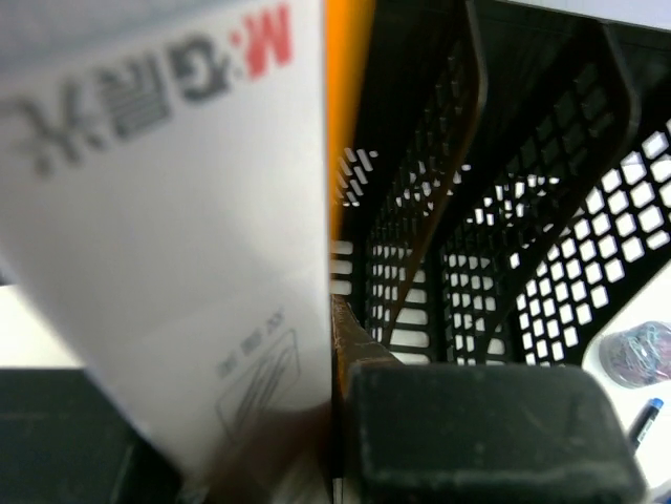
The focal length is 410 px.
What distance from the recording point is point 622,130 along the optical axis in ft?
0.69

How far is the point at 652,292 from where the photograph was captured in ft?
1.59

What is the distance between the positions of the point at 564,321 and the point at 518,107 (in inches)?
7.49

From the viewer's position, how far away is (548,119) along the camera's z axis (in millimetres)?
269

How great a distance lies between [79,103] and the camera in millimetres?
43

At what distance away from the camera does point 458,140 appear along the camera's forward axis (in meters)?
0.21

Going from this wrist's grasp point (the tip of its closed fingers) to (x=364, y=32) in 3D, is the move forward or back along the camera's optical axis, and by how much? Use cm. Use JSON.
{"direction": "forward", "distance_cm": 9.2}

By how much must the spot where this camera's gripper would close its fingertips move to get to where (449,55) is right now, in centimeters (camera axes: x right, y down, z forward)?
(7.5, -13.1, 8.4)

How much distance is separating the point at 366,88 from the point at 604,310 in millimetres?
243

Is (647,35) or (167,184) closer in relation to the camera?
(167,184)

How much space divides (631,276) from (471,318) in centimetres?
12.4

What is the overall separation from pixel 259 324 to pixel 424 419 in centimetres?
3.7

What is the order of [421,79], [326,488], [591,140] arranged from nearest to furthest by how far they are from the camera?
[326,488] → [591,140] → [421,79]

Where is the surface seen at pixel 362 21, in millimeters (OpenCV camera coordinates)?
(20, -135, 236)

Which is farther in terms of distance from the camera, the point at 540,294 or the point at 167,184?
the point at 540,294

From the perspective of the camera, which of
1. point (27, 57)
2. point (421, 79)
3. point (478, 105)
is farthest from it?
point (421, 79)

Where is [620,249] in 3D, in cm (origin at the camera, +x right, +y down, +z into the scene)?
(21.6, -0.5, 30.1)

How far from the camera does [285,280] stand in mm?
64

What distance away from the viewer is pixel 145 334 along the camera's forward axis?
0.177 feet

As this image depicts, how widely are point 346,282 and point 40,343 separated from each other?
0.29 m

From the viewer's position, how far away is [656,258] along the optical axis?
273mm

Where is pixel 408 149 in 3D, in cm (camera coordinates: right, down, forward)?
(6.0, -7.8, 30.4)

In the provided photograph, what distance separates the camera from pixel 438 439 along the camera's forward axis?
0.101 feet

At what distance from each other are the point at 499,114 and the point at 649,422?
0.35 m

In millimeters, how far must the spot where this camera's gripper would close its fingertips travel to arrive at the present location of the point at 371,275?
250

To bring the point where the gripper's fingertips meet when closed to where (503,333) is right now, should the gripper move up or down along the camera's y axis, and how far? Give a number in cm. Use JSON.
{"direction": "down", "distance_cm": 6.4}

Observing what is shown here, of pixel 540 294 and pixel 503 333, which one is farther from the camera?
pixel 503 333
